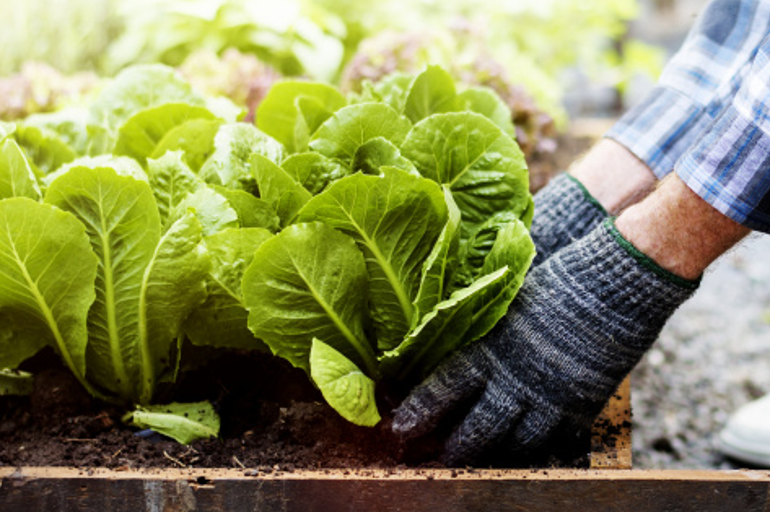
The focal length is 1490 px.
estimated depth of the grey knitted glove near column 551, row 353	86.3 cm
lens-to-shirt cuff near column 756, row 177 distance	85.1 cm
